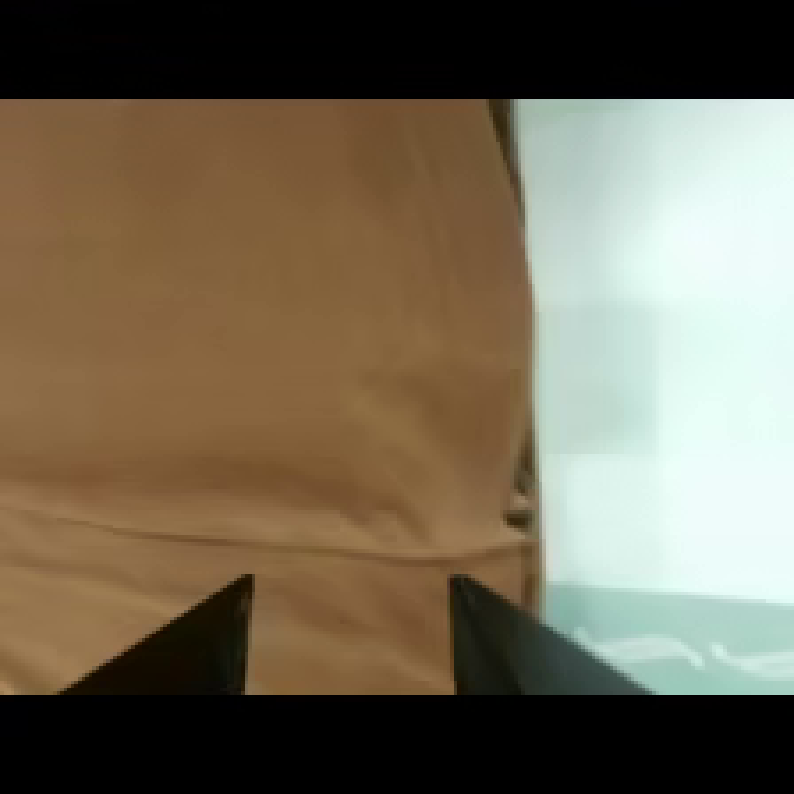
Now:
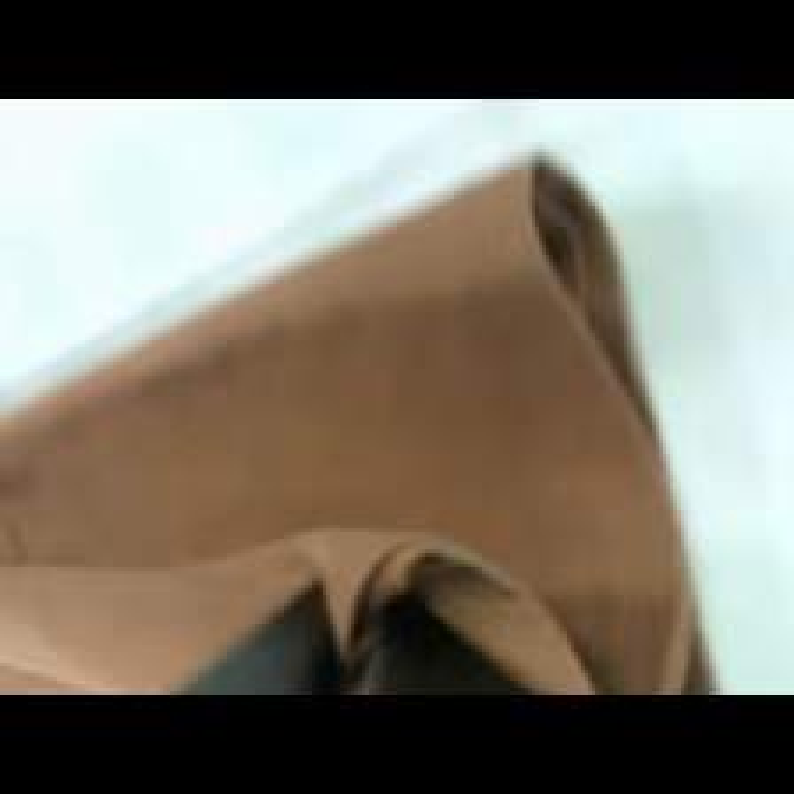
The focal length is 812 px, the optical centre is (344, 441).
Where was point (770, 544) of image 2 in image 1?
[605, 299]
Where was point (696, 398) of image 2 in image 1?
[563, 145]
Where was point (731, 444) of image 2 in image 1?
[588, 197]
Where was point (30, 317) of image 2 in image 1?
out of view
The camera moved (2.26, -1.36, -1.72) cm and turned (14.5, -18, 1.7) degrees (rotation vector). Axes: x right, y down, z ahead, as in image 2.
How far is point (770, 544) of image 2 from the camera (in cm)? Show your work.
Match in image 1: (605, 299)
Lens distortion: small
With the camera's turn undone = (605, 299) rotated by (-14.5, 18, -1.7) degrees = (922, 488)
Disparity in x = 922 - 770 = 152 px
Pixels from centre = 922 - 344 = 578 px
Depth = (focal length × move right - pixels from centre × move ahead) / disparity = (812 × 2.26 - 578 × (-1.72)) / 152 = (1835.12 - (-994.16)) / 152 = 2829.28 / 152 = 18.6 cm
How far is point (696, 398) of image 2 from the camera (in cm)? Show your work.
Match in image 1: (563, 145)
Lens distortion: small
With the camera's turn undone = (563, 145) rotated by (-14.5, 18, -1.7) degrees = (841, 328)
Disparity in x = 841 - 696 = 145 px
Pixels from centre = 841 - 344 = 497 px
Depth = (focal length × move right - pixels from centre × move ahead) / disparity = (812 × 2.26 - 497 × (-1.72)) / 145 = (1835.12 - (-854.84)) / 145 = 2689.96 / 145 = 18.6 cm
